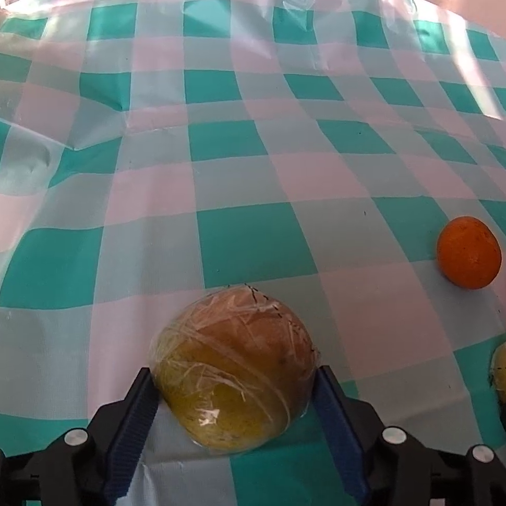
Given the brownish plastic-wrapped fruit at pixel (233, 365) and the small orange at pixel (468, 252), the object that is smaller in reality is the small orange.
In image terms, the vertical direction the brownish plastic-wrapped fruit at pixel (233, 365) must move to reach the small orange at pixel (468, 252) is up.
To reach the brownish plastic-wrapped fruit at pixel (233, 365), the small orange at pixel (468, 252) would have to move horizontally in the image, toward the left.
